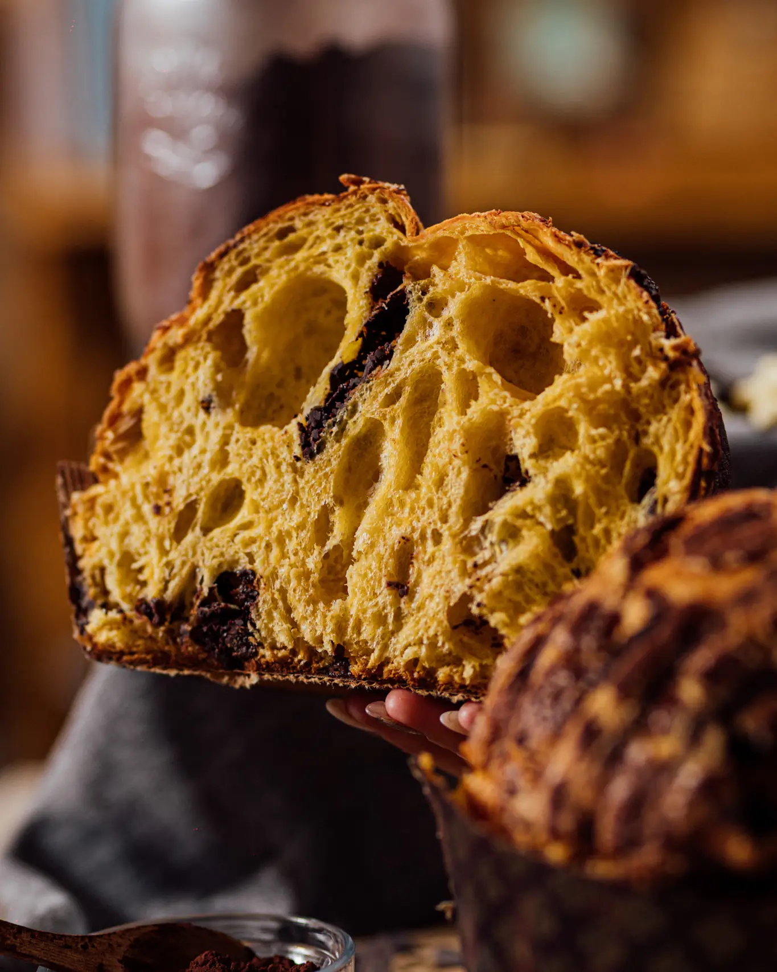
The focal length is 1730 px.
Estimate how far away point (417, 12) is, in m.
0.641
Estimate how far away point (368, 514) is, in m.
0.445
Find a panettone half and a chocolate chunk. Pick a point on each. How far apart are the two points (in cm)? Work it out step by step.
Panettone half: pixel (381, 449), depth ≈ 44.9 cm
Chocolate chunk: pixel (356, 368), depth ≈ 45.1 cm
Gap in the image plane ≈ 2.2 cm
Depth gap = 45.1 − 44.9 = 0.2 cm
Straight-line distance = √(gap in the image plane² + depth gap²) = √(2.2² + 0.2²) = 2.2 cm
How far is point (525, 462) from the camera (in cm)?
41.8
